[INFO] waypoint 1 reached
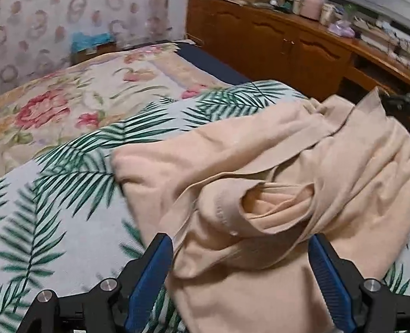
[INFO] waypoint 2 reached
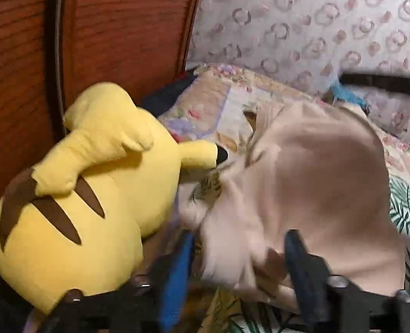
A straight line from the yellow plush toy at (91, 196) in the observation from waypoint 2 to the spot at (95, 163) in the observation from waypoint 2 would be 4.7 cm long.
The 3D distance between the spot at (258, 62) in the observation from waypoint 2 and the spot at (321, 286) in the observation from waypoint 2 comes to 187.9 cm.
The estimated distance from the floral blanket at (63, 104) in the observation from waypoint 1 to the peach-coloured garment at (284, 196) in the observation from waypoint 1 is 90.3 cm.
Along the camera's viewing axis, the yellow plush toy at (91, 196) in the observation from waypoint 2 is 30.0 cm out.
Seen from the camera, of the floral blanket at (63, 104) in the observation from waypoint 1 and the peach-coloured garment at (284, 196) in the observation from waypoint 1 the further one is the floral blanket.
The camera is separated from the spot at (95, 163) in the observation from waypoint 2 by 31.3 cm.
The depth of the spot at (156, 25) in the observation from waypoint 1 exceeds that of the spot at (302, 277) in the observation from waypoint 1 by 155.8 cm.
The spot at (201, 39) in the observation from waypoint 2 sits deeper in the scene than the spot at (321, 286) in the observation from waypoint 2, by 164.9 cm.
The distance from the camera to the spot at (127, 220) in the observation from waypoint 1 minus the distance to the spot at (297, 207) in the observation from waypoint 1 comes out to 4.2 cm.
